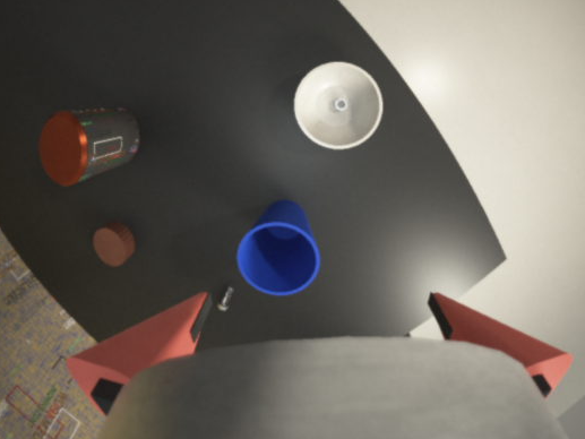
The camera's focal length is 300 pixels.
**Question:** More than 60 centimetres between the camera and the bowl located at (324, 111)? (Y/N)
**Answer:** N.

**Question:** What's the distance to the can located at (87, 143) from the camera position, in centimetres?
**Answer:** 22.4 centimetres.

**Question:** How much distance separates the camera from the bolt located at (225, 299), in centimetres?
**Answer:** 38.7 centimetres.

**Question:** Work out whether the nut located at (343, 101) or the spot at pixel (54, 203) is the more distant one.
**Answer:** The spot at pixel (54, 203).

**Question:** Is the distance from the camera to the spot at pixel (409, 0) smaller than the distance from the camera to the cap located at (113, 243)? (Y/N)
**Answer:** N.

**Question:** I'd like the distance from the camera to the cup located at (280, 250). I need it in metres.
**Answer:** 0.337 metres.

